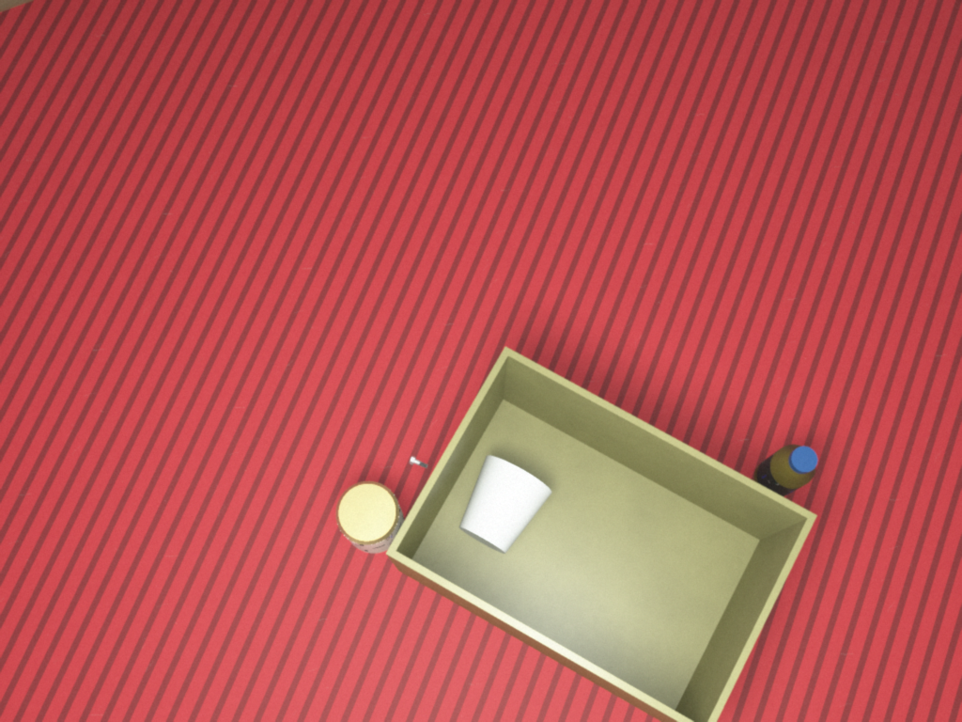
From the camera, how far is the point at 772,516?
1.329 meters

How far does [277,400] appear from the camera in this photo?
1.512 m

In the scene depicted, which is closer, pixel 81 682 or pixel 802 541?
pixel 802 541

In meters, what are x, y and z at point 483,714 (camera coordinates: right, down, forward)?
(0.003, 0.423, 1.416)

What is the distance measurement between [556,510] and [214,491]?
0.429 metres

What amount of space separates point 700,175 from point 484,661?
0.699m

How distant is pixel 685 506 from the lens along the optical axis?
58.18 inches

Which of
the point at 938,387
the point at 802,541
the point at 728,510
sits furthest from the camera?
the point at 938,387

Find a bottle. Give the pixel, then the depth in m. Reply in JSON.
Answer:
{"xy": [787, 469], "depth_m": 1.373}

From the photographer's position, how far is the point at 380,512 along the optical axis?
136.6 cm

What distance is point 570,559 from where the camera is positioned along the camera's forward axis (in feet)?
4.790

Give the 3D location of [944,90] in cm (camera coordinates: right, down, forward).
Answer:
(63.9, -37.2, 162.8)

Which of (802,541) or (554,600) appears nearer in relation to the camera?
(802,541)

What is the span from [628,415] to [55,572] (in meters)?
0.733

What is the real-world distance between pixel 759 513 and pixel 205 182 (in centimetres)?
83.8

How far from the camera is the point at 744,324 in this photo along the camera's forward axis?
1.541 metres

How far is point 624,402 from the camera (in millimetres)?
1514

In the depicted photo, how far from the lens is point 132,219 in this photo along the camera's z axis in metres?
1.573
